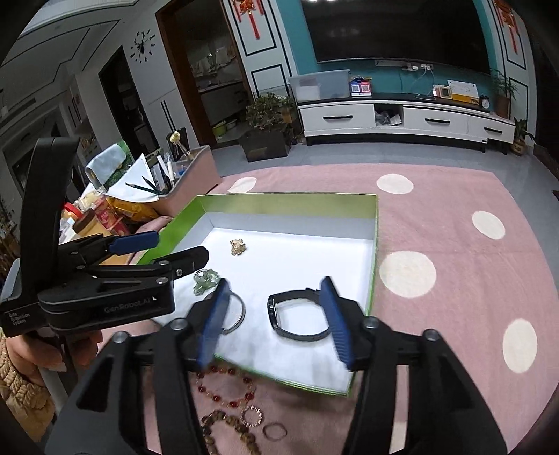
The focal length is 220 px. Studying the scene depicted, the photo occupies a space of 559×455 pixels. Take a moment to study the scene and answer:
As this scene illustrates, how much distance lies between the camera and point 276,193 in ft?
0.904

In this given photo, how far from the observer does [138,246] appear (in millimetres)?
189

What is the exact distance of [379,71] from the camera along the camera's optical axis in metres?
1.320

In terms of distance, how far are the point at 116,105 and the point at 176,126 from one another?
1728 millimetres

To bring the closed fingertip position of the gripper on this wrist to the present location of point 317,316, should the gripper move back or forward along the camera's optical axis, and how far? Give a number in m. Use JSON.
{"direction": "forward", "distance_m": 0.079}

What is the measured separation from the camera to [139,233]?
19.1 centimetres

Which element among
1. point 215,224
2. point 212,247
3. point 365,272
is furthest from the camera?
point 215,224

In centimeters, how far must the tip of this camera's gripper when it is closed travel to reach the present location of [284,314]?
10.7

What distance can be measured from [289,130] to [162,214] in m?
1.523

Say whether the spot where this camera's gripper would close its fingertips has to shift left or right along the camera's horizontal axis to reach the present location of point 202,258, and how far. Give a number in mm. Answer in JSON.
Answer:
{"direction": "left", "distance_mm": 60}

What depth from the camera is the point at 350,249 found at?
0.264m

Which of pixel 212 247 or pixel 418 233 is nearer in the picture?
pixel 418 233

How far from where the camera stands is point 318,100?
4.783 ft

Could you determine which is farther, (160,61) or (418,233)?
(160,61)

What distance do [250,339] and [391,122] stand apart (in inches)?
70.51

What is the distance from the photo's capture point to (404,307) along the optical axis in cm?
18.6

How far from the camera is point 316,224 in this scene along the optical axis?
11.19 inches

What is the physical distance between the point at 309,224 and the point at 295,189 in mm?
145

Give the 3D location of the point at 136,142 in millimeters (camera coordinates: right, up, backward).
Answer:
(-2571, 1558, -3111)

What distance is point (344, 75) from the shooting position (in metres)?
1.236

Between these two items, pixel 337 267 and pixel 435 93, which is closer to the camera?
pixel 337 267

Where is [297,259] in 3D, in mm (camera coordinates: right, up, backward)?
(28, -42, -276)

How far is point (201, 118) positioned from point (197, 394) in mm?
2854

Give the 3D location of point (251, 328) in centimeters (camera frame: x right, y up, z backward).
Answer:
(-2.8, -11.0, -21.5)

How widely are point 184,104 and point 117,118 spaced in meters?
1.787

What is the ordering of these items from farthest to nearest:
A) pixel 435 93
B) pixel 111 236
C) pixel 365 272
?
pixel 435 93, pixel 365 272, pixel 111 236

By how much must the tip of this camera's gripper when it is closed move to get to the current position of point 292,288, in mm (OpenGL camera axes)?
(18, -34, -114)
